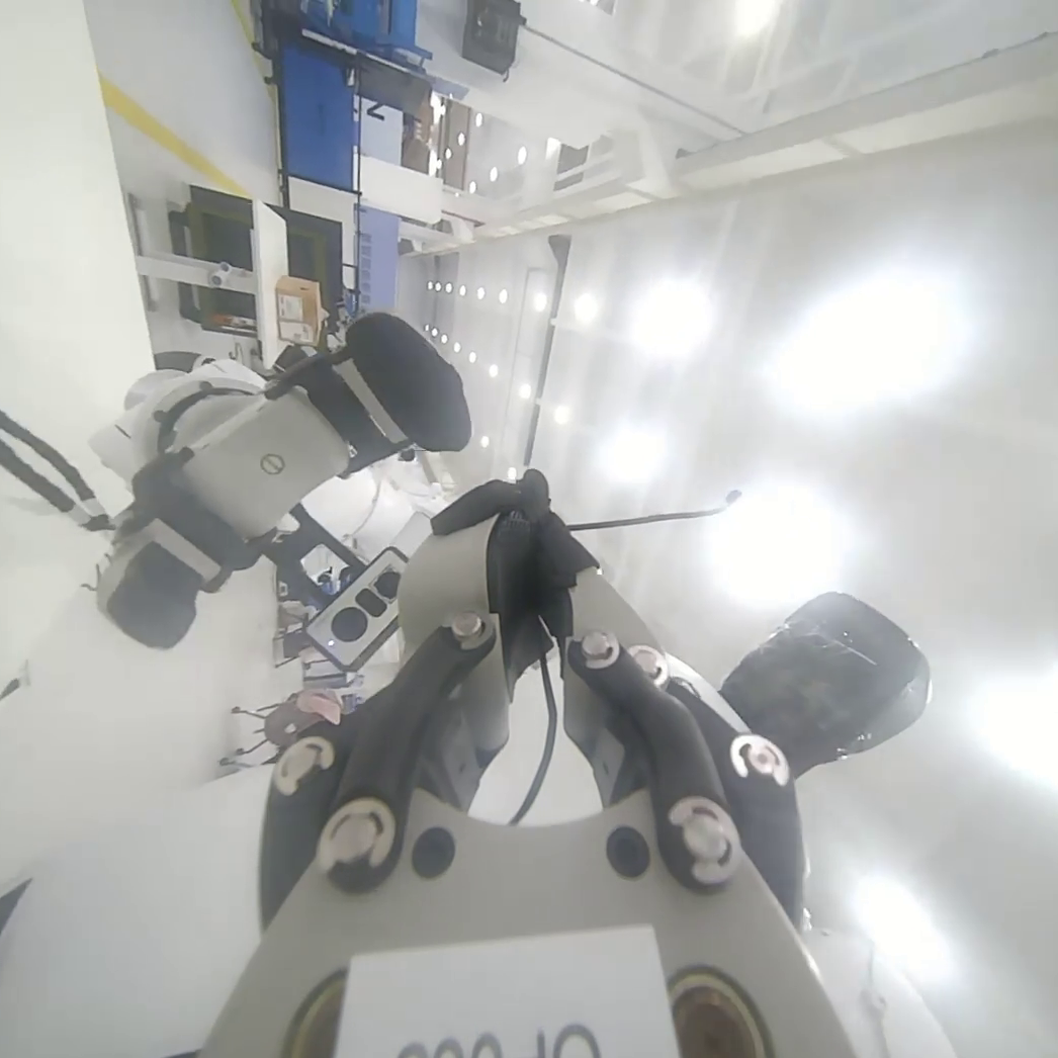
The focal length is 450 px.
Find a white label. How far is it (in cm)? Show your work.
Pixel: (583, 999)
Opposite edges: (346, 997), (667, 997)
Span in the image = 667 - 346 = 321 px
True span: about 3.4 cm
Distance from the camera = focal length * true span / span in the image = 450 * 3.4 / 321 = 4.8 cm
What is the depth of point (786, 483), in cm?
365.0
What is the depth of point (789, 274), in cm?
357.5
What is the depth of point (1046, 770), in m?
2.395
